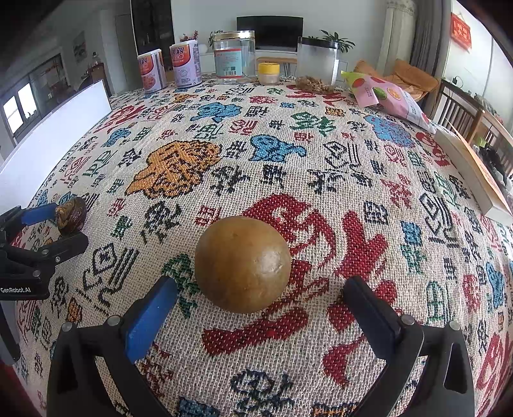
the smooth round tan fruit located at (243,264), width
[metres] 0.045 metres
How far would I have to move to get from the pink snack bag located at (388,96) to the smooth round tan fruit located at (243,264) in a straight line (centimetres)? 38.1 centimetres
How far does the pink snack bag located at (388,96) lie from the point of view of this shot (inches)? 9.7 inches
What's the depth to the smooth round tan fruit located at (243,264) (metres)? 0.078 metres
